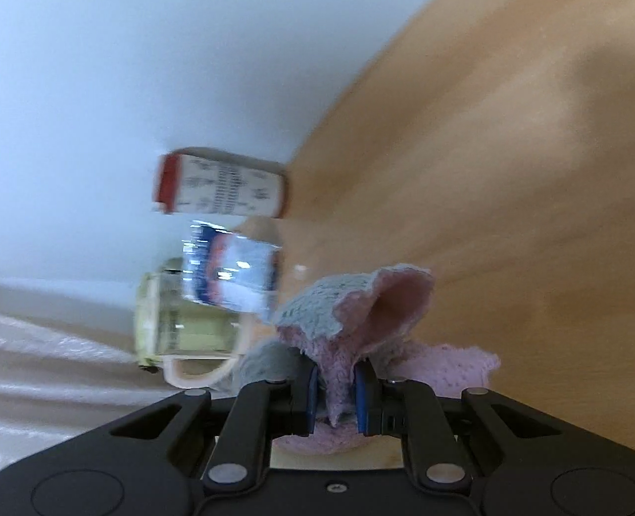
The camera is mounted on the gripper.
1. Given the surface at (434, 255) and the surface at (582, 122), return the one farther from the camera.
the surface at (434, 255)
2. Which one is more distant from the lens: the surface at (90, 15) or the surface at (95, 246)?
the surface at (95, 246)
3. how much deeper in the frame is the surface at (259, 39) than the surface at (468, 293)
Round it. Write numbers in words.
nine centimetres
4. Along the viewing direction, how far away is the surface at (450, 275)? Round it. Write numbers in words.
twenty-four centimetres
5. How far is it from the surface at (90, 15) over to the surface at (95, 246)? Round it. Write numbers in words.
fifty-six centimetres
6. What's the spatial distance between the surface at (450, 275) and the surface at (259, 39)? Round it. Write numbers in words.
twenty-seven centimetres
